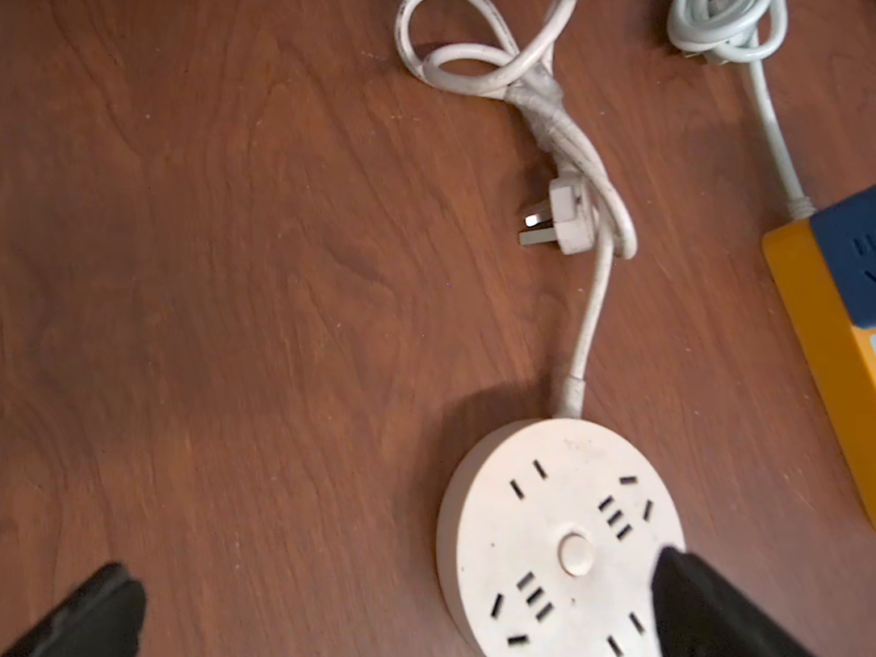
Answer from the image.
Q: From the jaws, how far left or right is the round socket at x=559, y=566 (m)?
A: 0.061 metres right
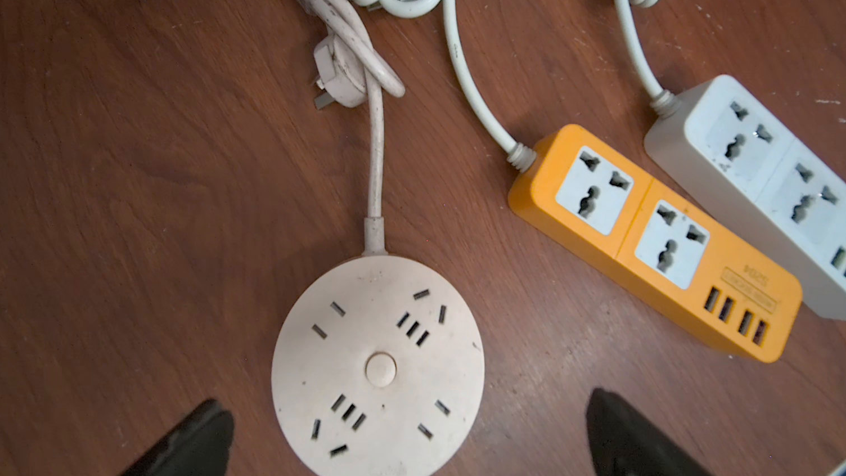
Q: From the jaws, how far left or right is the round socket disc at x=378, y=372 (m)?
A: 0.017 metres left
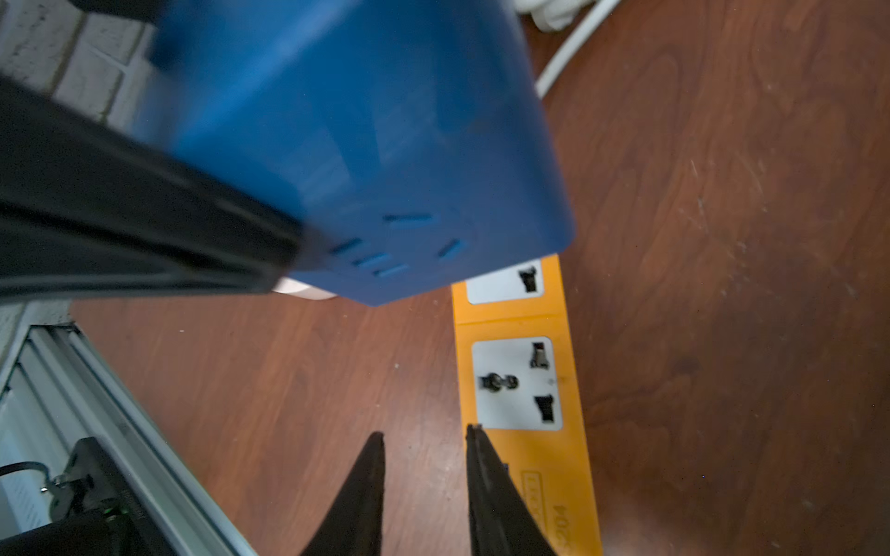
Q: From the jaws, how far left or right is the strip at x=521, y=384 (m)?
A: 0.035 metres right
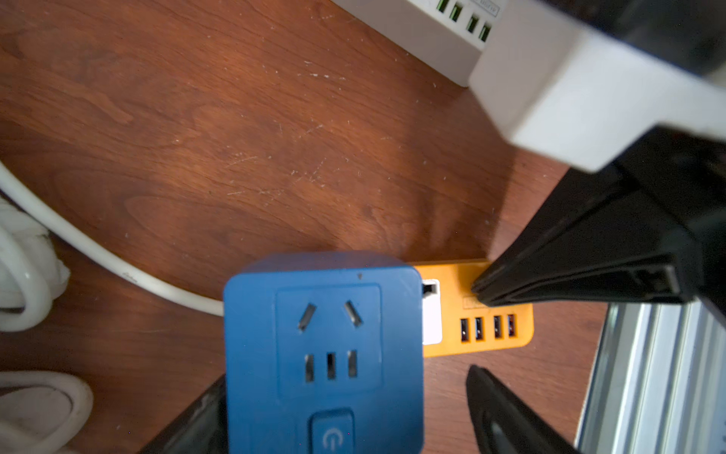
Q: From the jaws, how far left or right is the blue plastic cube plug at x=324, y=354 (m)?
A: 0.011 metres left
